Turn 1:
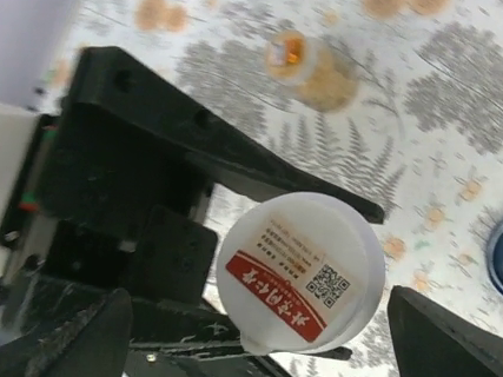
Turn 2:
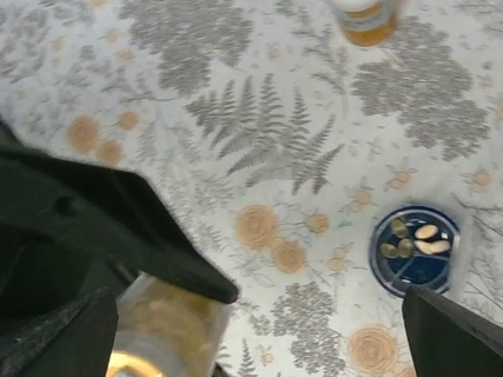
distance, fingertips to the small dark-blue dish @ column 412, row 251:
11.3 inches
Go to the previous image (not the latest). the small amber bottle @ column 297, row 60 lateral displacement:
right by 1.1 inches
